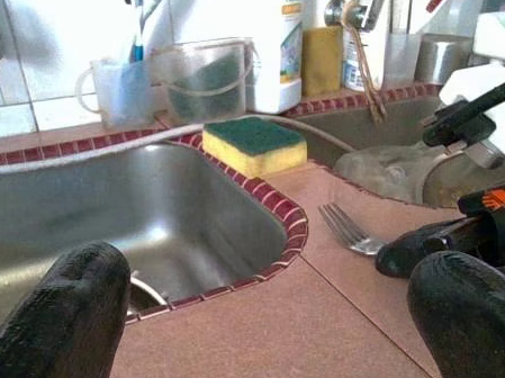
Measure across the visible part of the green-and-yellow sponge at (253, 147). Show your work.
Physical size ≈ 10.8 cm
Endpoints: (204, 147), (306, 147)
Apparent size = 306 - 204 = 102 px
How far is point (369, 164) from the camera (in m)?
0.621
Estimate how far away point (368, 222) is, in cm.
34.6
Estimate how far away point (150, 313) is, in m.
0.264
